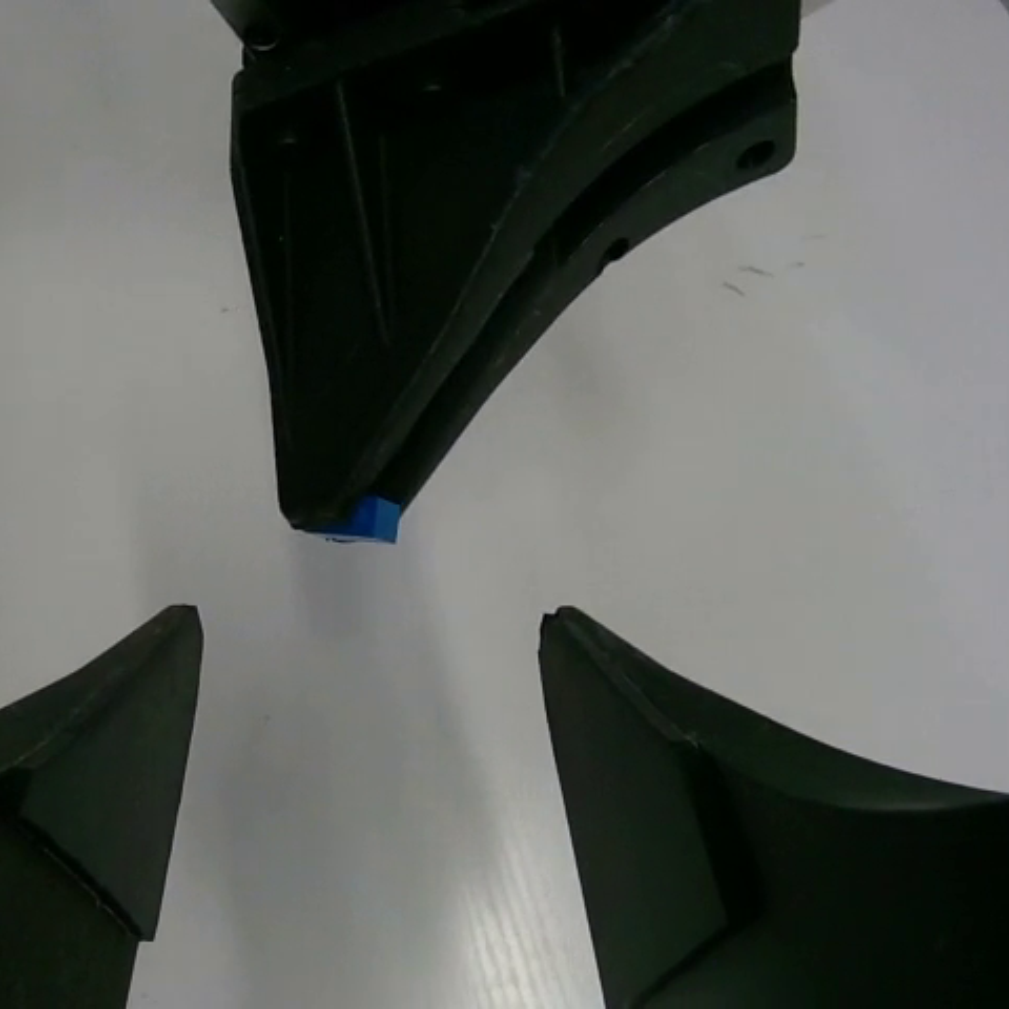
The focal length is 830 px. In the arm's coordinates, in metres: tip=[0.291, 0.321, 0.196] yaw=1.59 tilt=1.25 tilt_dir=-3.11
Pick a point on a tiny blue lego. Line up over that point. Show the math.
Tiny blue lego: at (375, 524)
Going straight down, the gripper lands at: (391, 763)
Offset right in the picture ≈ 0.001 m
Offset up in the picture ≈ 0.022 m
Picture right, in the arm's axes = (cos(yaw), sin(yaw)) = (cos(1.59), sin(1.59)) = (-0.019, 1.000)
Picture up, in the arm's axes = (-sin(yaw), cos(yaw)) = (-1.000, -0.019)
Move = offset right · picture right + offset up · picture up = 0.001 · (-0.019, 1.000) + 0.022 · (-1.000, -0.019) = (-0.022, 0.001) m
Target = tip + move = (0.291, 0.321) + (-0.022, 0.001) = (0.269, 0.322) m
Length of the move = √((-0.022)² + 0.001²) = 0.022 m
Lined up already (within 0.02 m)? 0.022 ≥ 0.02, so no
